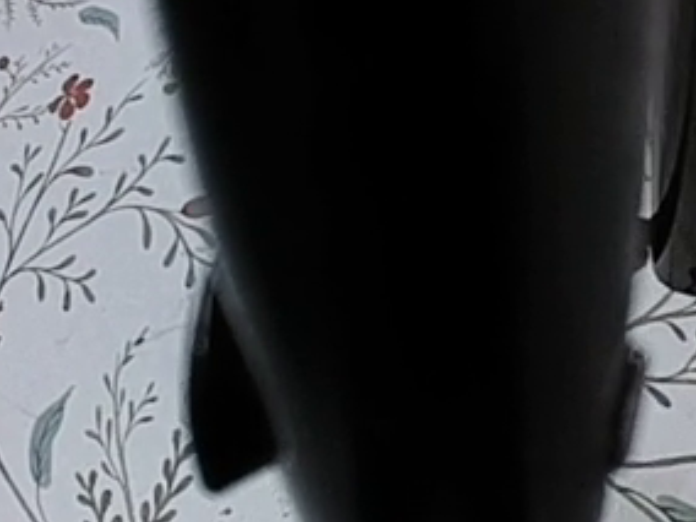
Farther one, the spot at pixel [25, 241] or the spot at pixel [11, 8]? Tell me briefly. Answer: I think the spot at pixel [11, 8].
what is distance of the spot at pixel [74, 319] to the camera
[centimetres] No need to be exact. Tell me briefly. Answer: Close to 23 centimeters.
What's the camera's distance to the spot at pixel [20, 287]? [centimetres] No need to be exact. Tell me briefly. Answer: Depth: 25 centimeters.
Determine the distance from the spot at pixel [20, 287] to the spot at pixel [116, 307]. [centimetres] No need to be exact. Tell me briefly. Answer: Somewhere around 4 centimeters.
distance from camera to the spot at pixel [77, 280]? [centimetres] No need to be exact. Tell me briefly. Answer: About 24 centimeters from the camera.
